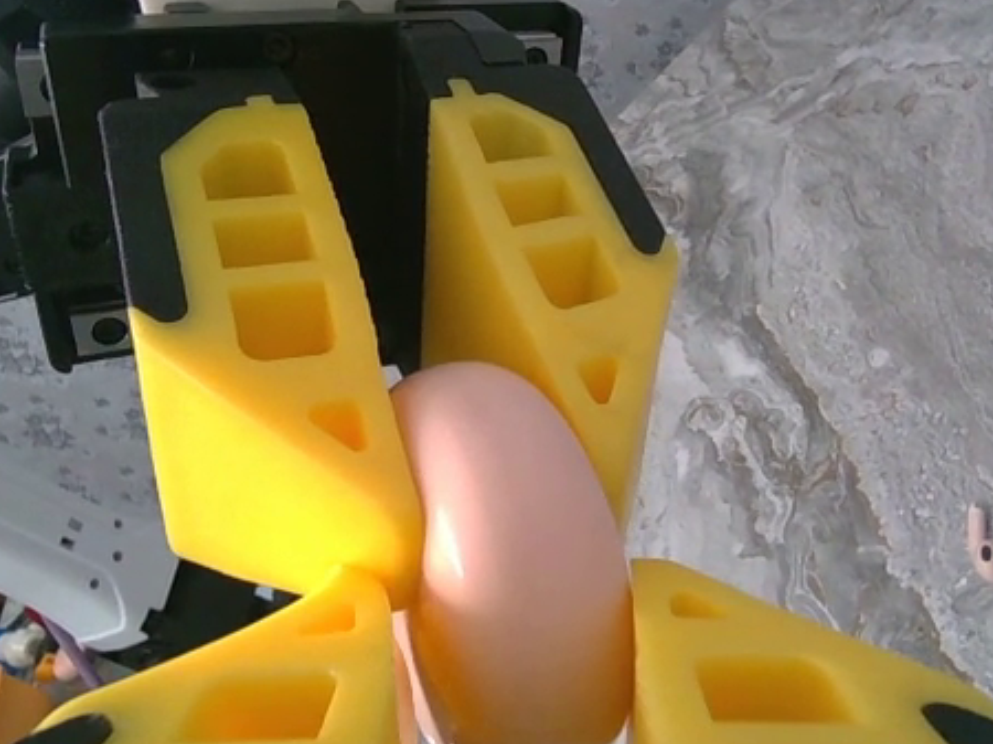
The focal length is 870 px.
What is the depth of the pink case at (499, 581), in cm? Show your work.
Real span ≈ 2.0 cm
Endpoints: (420, 585), (628, 576)
Span in the image = sqrt((628 - 420)^2 + (585 - 576)^2) = 208 px
Depth = focal length * real span / span in the image = 870 * 2.0 / 208 = 8.4 cm
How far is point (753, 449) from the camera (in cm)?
43.8
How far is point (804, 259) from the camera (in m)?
0.49
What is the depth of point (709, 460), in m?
0.45
